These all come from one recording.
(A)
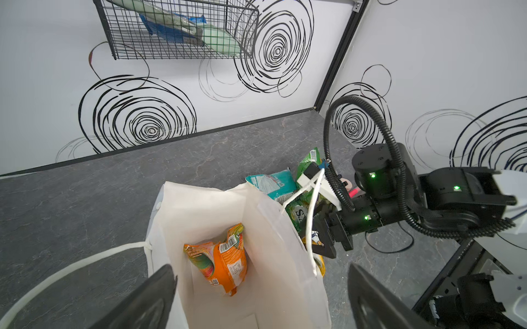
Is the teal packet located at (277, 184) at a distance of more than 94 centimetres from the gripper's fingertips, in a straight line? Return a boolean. false
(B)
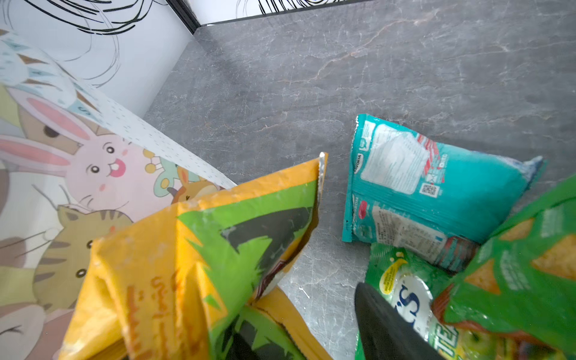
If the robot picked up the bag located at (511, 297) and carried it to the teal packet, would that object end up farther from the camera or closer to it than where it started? farther
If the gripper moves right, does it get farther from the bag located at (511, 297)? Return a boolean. false
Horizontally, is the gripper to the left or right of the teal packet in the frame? left
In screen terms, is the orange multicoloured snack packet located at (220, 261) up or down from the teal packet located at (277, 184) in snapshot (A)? down
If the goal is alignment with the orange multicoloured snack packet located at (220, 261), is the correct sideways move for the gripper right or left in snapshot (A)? left
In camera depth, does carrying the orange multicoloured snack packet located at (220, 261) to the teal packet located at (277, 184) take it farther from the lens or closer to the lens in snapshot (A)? farther
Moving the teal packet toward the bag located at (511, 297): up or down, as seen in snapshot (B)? down
